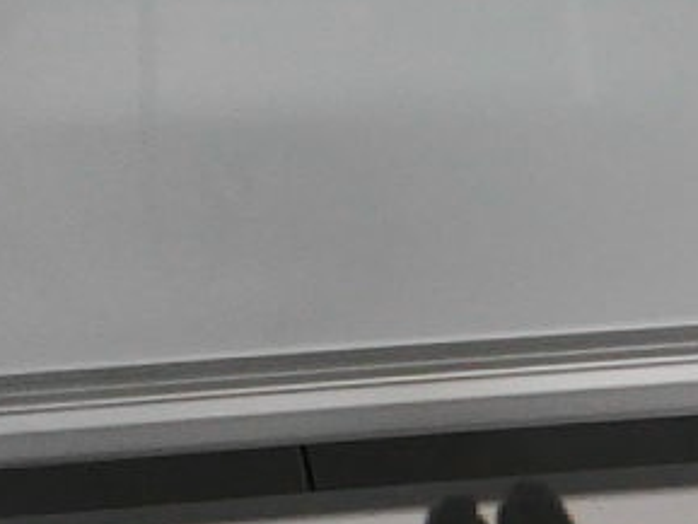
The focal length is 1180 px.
pixel x=189, y=119 distance from viewpoint: 197 millimetres
estimated depth of pixel x=527, y=129: 196 millimetres
estimated depth of pixel x=131, y=240: 211 millimetres
pixel x=402, y=109 depth: 194 millimetres
measured depth of pixel x=90, y=63: 192 millimetres
camera-to-pixel x=269, y=375 distance: 216 millimetres
pixel x=269, y=204 depth (from camera): 205 millimetres
